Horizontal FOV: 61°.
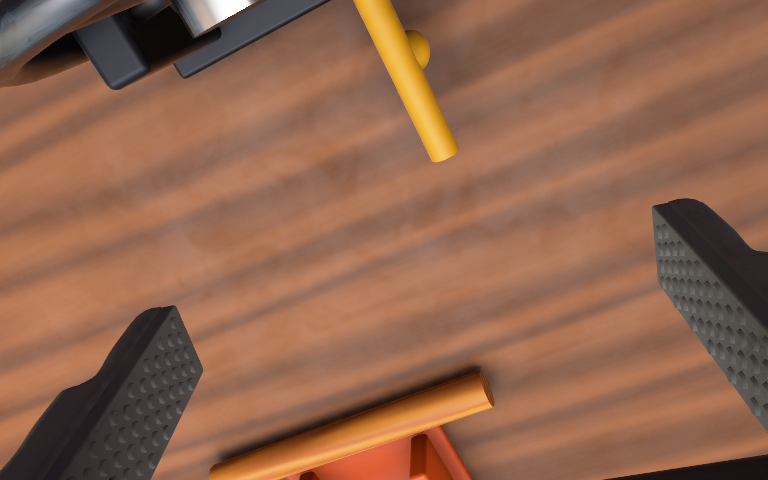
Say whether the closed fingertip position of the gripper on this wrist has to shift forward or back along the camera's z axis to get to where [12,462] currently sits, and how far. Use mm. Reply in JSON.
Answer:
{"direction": "back", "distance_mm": 41}

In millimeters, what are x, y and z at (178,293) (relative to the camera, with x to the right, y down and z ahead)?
(-140, 36, 442)

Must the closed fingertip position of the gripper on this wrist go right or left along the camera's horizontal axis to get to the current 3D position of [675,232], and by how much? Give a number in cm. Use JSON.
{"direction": "right", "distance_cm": 5.1}

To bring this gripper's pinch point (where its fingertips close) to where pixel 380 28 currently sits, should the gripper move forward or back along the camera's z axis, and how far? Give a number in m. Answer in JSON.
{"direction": "forward", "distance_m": 0.162}

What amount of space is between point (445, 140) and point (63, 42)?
0.591 feet

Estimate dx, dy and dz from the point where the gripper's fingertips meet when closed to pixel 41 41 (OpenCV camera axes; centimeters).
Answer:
(-9.9, -6.6, 2.3)

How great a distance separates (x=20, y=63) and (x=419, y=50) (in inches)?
7.46

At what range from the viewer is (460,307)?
0.430 m

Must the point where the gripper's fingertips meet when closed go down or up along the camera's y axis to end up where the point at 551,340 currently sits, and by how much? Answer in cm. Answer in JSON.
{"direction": "down", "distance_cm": 5.5}

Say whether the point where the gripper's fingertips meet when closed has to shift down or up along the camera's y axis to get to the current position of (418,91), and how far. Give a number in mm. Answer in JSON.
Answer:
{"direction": "up", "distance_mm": 87}

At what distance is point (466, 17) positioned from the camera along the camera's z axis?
352mm

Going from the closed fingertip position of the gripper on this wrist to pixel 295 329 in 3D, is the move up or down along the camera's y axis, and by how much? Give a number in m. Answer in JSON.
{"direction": "down", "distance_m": 0.049}

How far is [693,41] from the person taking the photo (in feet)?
1.145

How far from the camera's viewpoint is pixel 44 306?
0.454m

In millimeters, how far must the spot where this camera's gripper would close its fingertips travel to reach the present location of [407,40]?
203

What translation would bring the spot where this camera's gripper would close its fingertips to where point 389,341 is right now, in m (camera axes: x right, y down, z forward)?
(-0.003, 0.057, 0.294)

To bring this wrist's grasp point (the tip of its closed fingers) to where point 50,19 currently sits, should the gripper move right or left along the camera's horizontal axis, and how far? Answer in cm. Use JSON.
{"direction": "left", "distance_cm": 9.2}

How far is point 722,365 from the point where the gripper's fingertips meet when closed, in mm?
66

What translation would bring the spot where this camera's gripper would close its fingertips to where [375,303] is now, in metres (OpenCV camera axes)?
(-0.012, 0.030, 0.281)

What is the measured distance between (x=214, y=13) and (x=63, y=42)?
0.081 meters
